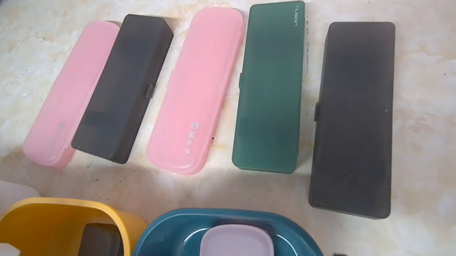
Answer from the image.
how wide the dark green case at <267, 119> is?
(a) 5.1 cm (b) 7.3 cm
(b)

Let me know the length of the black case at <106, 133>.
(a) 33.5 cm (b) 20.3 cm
(b)

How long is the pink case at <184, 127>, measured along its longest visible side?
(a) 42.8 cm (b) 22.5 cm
(b)

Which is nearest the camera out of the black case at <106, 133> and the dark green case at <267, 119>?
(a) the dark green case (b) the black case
(a)

